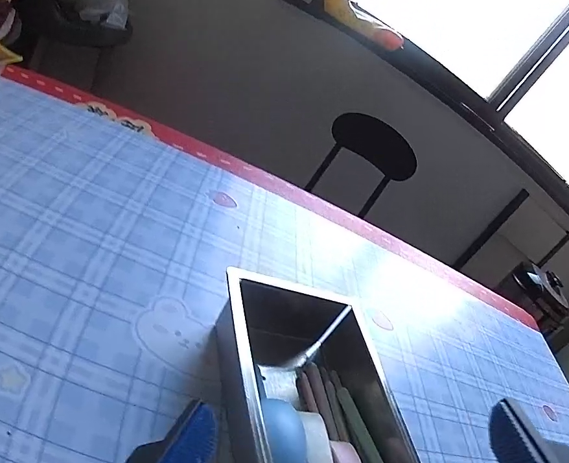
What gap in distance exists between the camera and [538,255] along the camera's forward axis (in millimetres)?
1403

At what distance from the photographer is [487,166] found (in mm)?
1221

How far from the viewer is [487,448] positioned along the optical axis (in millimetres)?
272

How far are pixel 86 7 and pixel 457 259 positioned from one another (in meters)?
1.467

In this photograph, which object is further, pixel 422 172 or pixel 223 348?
pixel 422 172

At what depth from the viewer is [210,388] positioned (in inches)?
8.21

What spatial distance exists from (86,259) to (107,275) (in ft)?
0.062

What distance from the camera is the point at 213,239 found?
0.318 m

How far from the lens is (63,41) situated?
0.717m

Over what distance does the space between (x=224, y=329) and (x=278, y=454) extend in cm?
8.2

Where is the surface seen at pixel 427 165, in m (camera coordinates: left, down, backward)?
(-0.451, -0.224, -1.225)

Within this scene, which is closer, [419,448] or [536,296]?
[419,448]

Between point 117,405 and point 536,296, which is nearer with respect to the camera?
point 117,405

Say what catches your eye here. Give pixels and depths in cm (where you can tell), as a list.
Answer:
- blue spoon [286,449]: 17.2 cm
- long metal utensil box [234,378]

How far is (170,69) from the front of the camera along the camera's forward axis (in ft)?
3.419

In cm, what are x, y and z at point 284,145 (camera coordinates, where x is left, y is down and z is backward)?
(0.4, -25.6, -117.5)

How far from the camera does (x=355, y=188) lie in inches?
48.15

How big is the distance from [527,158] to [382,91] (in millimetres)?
609
